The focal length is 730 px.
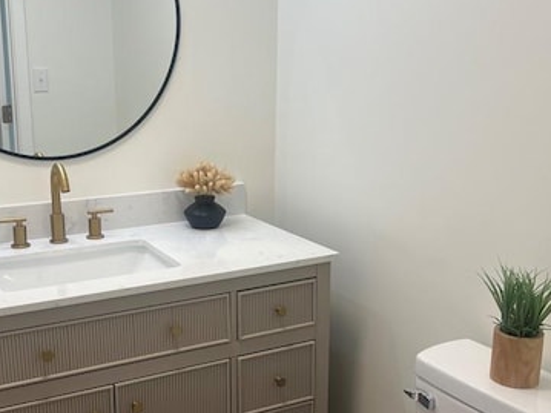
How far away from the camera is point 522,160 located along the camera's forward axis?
1550mm

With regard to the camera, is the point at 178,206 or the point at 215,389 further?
the point at 178,206

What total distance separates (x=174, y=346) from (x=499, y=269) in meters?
0.75

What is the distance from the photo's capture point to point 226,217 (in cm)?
226

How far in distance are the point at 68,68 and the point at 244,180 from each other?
0.64 m

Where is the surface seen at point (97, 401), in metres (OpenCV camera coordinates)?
(-0.41, 0.44, 1.63)

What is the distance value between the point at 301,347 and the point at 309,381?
0.11 metres

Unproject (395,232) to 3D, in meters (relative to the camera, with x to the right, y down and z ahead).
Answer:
(0.30, 0.07, 1.90)

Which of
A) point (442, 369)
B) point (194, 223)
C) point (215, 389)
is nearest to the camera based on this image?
point (442, 369)

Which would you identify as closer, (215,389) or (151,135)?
(215,389)

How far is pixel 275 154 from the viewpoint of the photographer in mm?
2349

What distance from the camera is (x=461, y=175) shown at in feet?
5.57

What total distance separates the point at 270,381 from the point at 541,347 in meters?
0.71

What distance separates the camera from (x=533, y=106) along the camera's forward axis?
152 centimetres

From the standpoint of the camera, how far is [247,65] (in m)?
2.25

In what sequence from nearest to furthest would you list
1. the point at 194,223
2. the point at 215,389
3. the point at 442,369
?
1. the point at 442,369
2. the point at 215,389
3. the point at 194,223

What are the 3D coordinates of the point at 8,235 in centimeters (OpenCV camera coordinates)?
(-73, 8, 195)

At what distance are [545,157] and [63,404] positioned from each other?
1.14m

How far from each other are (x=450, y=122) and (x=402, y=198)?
0.25 metres

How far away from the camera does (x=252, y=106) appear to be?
90.0 inches

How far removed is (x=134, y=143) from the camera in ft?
6.91

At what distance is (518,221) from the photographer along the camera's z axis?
1571 mm

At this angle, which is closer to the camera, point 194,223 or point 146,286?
point 146,286
